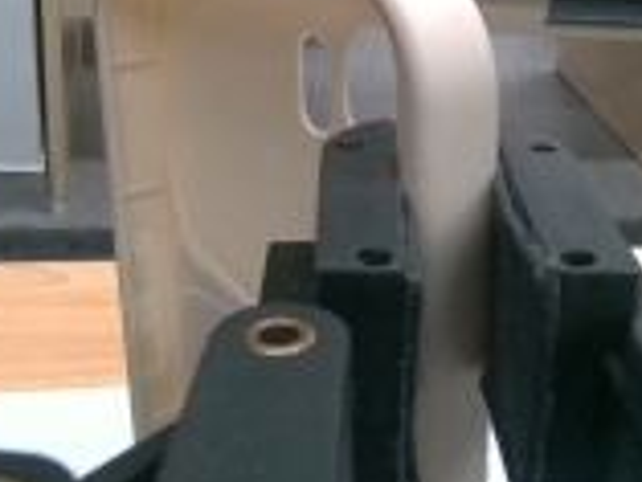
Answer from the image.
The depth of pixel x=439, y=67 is 92 millimetres.
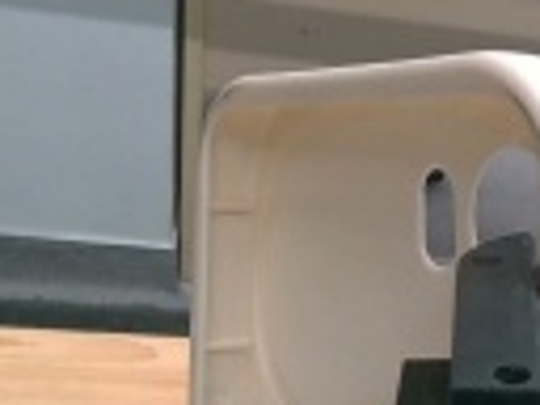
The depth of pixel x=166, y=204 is 1416 millimetres.
